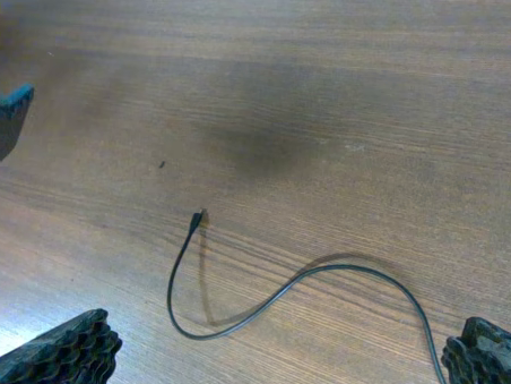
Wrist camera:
What's the sideways correction so the jaws line up with the charger located at (279,292)?
Answer: 1.0 centimetres to the left
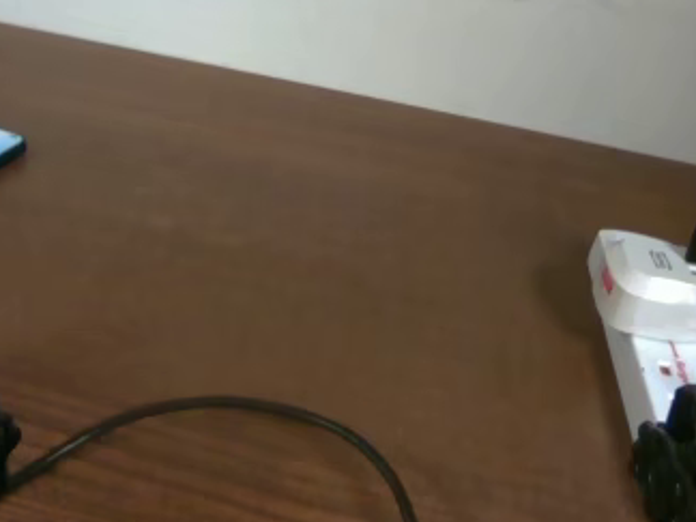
What's the sideways correction so the jaws line up with the charger located at (213,402)?
Answer: 5.5 centimetres to the left
